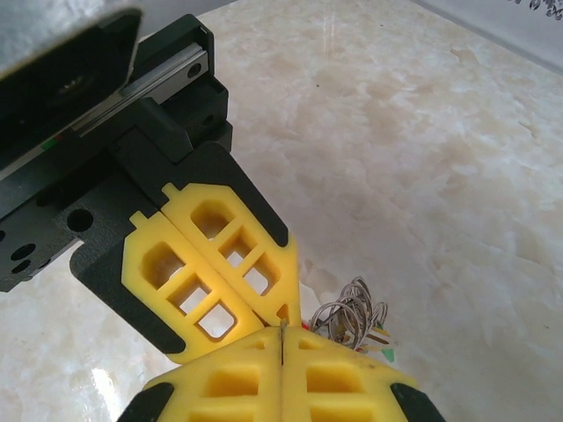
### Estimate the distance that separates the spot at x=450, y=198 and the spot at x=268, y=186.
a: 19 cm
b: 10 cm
a

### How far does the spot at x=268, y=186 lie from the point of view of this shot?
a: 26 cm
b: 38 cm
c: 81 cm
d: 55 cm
b

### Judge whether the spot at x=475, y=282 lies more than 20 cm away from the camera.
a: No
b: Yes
b

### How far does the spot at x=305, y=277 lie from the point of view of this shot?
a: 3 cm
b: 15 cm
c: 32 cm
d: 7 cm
c

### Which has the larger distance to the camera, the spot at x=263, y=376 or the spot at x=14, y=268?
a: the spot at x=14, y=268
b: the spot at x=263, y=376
a

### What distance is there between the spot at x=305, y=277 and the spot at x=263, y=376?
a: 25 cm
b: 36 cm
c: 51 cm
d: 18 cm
a

